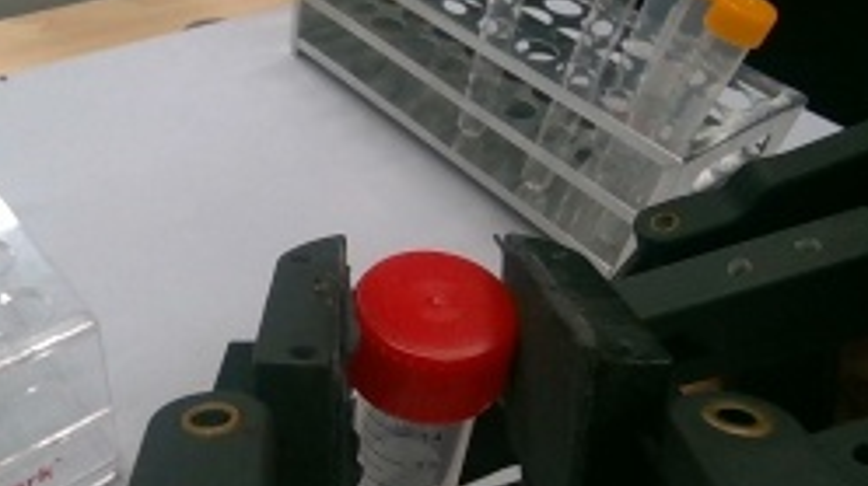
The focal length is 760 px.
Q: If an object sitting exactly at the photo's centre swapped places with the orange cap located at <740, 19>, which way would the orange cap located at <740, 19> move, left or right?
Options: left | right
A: left
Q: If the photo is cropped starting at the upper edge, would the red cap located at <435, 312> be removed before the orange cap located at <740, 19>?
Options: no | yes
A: no
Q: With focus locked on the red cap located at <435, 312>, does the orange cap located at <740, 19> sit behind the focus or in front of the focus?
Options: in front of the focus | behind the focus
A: behind the focus
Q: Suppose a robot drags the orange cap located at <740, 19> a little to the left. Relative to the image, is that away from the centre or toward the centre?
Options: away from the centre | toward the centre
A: toward the centre
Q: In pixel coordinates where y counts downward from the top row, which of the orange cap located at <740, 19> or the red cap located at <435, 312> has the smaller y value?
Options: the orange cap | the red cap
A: the orange cap
